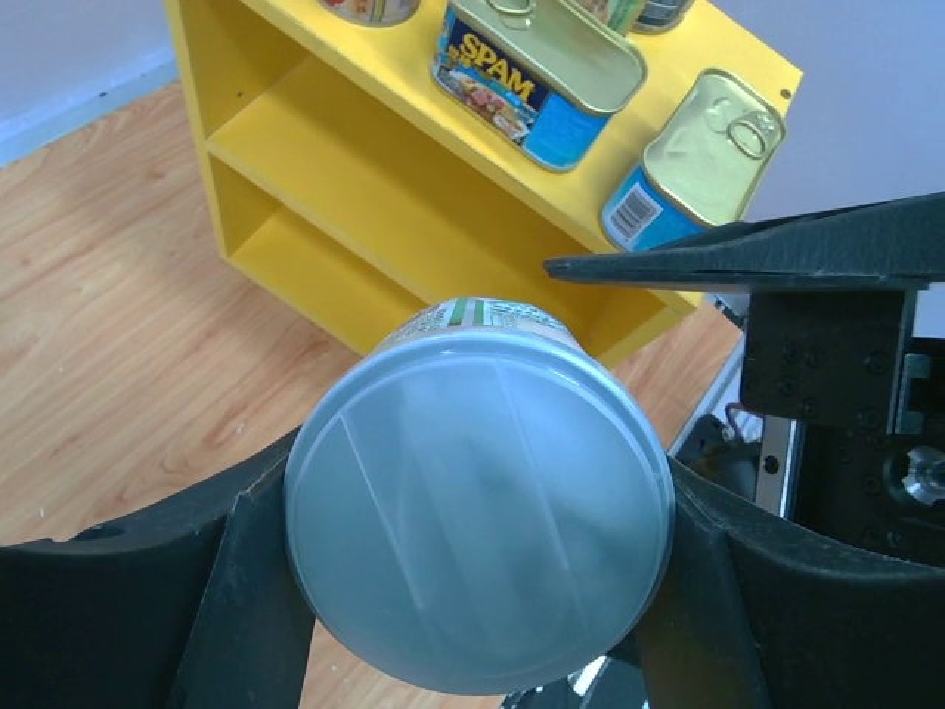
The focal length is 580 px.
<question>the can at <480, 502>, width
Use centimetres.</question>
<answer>6.6 centimetres</answer>
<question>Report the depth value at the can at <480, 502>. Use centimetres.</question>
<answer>9.3 centimetres</answer>
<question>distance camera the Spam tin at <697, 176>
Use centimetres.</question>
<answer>26.5 centimetres</answer>
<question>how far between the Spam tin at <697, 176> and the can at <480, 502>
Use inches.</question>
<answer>8.9 inches</answer>
